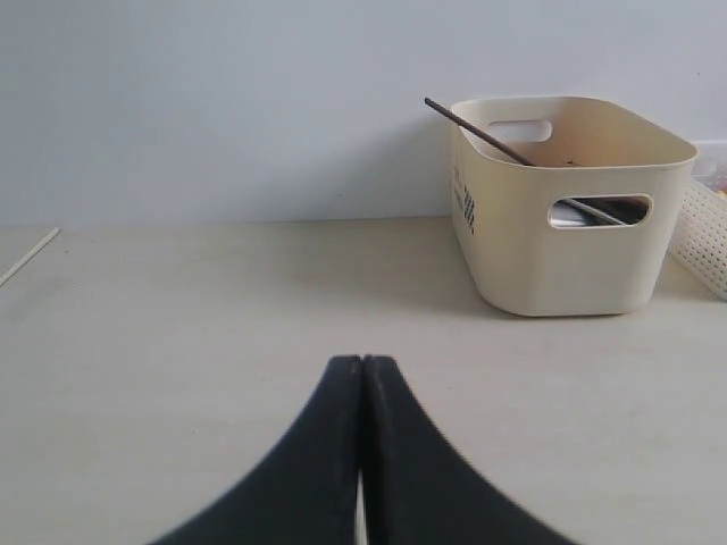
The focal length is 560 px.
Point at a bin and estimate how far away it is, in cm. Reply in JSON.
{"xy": [562, 243], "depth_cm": 46.0}
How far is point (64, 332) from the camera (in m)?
0.508
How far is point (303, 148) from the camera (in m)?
0.661
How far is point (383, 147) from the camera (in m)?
0.662
